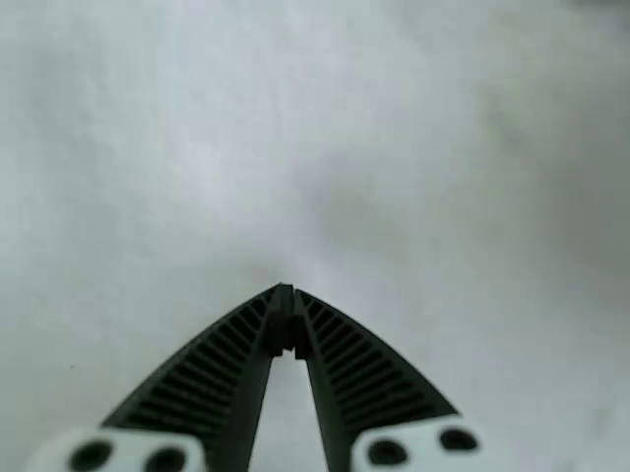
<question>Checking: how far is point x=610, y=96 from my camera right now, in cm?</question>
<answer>Maybe 12.6 centimeters.</answer>
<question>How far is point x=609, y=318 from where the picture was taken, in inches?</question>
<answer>Point x=609, y=318 sits about 5.1 inches away.</answer>
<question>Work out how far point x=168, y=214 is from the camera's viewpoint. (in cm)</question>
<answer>Depth: 14.4 centimeters.</answer>
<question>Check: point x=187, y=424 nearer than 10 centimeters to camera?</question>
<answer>yes</answer>
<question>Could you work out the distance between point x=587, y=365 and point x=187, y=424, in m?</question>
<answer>Roughly 0.115 meters.</answer>
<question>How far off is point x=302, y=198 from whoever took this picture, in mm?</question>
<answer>It's about 138 millimeters away.</answer>
